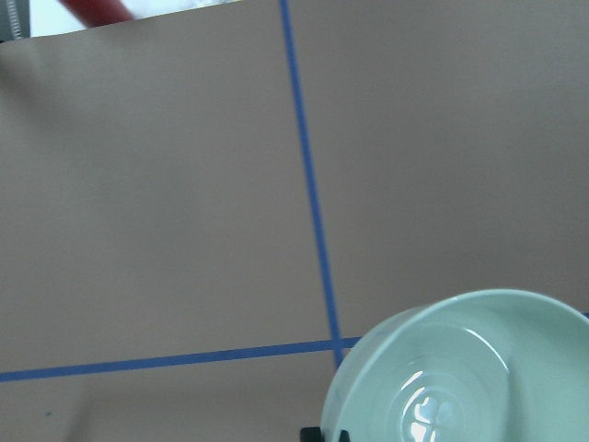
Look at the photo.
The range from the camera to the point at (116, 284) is 47 cm.
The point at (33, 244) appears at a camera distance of 49 cm.
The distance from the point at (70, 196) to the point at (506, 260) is 48 cm.
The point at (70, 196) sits 49 cm from the camera.
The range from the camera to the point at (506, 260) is 43 cm.
